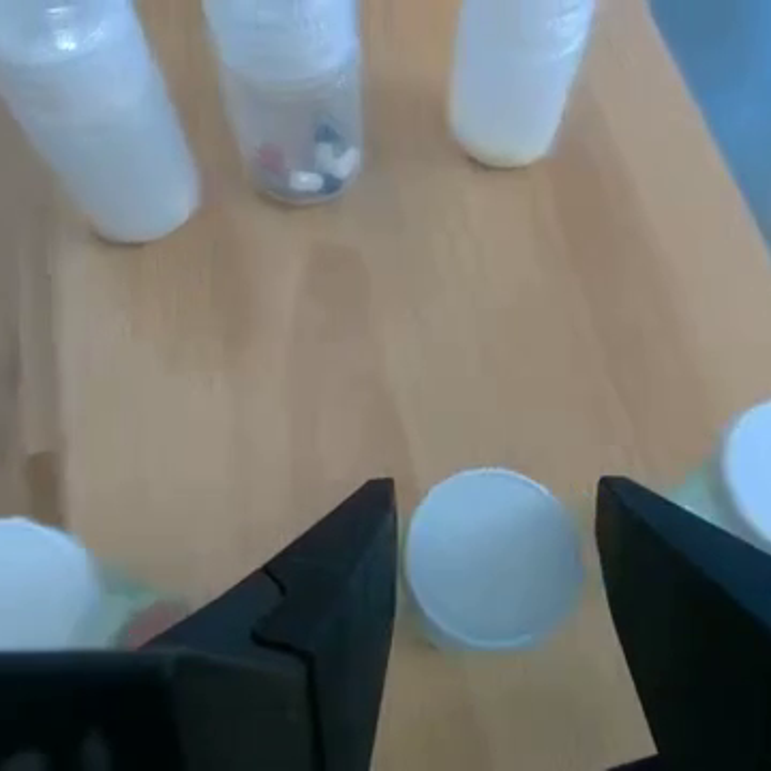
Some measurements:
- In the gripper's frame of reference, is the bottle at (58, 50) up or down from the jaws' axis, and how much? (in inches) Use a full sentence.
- For the arm to point straight at the bottle at (58, 50), its up/down shift in the gripper's own frame is 2.8in up.
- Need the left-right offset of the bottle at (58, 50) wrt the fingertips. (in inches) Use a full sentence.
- Measured left/right from the fingertips, the bottle at (58, 50) sits 3.3in to the left.
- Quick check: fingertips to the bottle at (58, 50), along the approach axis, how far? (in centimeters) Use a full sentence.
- Measured along the approach axis, the fingertips are short of the bottle at (58, 50) by 5.1cm.
